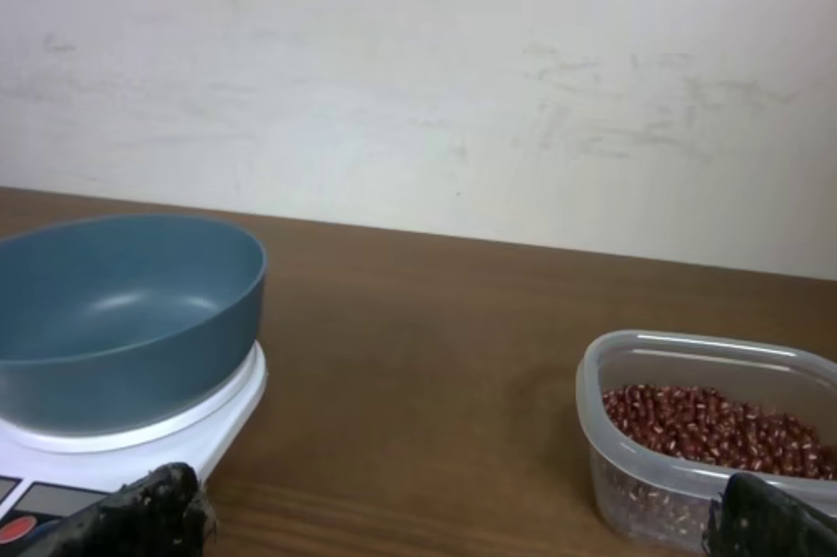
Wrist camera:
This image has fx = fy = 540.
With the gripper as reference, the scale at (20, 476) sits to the left.
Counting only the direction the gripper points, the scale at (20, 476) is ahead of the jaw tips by 136 mm.
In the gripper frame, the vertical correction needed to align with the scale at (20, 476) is 124 mm down.
